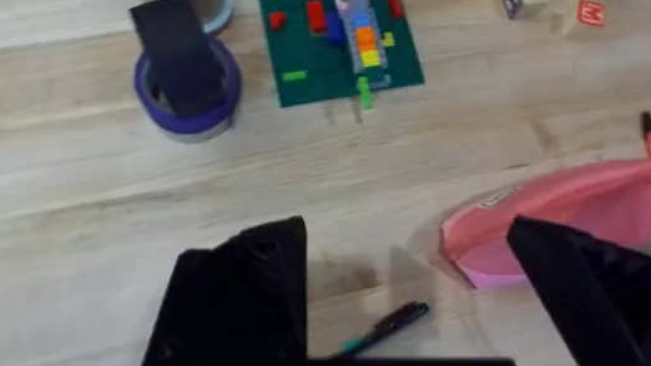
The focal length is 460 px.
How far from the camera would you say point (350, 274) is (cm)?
44.8 cm

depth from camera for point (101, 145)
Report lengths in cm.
45.6 cm

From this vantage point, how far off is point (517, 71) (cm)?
53.1 cm

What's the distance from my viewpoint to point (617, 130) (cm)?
52.3 cm

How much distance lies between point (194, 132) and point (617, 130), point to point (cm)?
45.7 cm

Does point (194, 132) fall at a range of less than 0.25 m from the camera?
no

